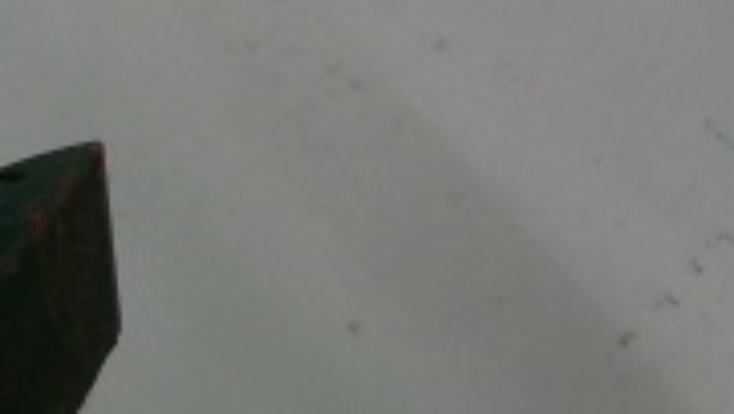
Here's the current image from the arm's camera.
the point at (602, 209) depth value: 19.9 cm
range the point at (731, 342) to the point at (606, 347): 2.7 cm
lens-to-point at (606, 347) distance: 19.7 cm
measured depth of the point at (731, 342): 19.3 cm
